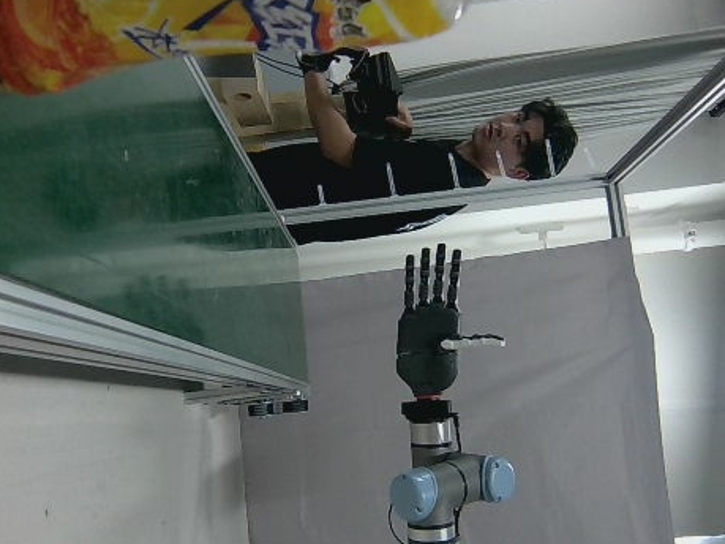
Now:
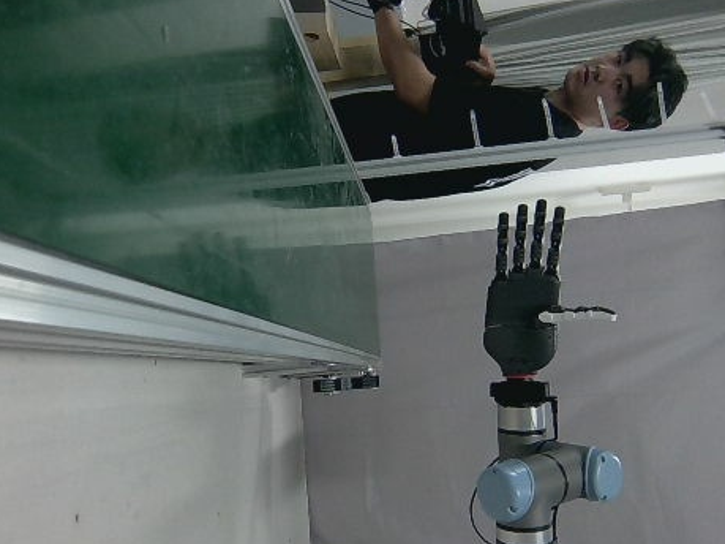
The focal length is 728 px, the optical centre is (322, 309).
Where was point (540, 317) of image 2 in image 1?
[443, 344]
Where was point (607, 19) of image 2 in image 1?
[514, 77]
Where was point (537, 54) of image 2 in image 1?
[453, 107]
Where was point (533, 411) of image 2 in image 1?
[439, 427]
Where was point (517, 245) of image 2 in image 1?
[421, 283]
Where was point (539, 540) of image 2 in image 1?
[443, 535]
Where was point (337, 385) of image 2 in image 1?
[269, 409]
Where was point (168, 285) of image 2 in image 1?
[131, 317]
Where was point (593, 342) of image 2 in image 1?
[498, 367]
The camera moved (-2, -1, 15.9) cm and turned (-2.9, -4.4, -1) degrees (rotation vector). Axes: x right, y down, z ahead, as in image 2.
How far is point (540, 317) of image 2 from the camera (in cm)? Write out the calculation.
Same point in image 1: (443, 344)
Lens distortion: small
Without the rotation = (443, 344) rotated by (2.9, 4.4, 1) degrees = (501, 310)
Parallax in x = 501 - 540 = -39 px
Pixels from centre = 501 - 322 = 179 px
Depth = (focal length * move right - pixels from centre * move ahead) / parallax = (728 * (-2) - 179 * 15.9) / (-39) = (-1456 - 2846.1) / (-39) = -4302.1 / (-39) = 110.3 cm
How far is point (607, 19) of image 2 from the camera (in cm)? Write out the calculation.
Same point in image 1: (514, 77)
Lens distortion: small
Without the rotation = (514, 77) rotated by (2.9, 4.4, 1) degrees = (584, 34)
Parallax in x = 584 - 607 = -23 px
Pixels from centre = 584 - 322 = 262 px
Depth = (focal length * move right - pixels from centre * move ahead) / parallax = (728 * (-2) - 262 * 15.9) / (-23) = (-1456 - 4165.8) / (-23) = -5621.8 / (-23) = 244.4 cm
